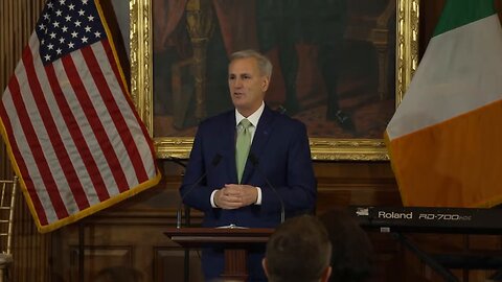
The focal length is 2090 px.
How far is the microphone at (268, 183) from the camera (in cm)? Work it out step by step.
Edges: (252, 152), (285, 220)
Actual span parallel to the image plane ≈ 41.8 cm
Span in pixels = √((285 − 252)² + (220 − 152)²) = 76 px
Distance from the camera = focal length × actual span ÷ span in pixels = 2090 × 41.8 ÷ 76 = 1149.5 cm
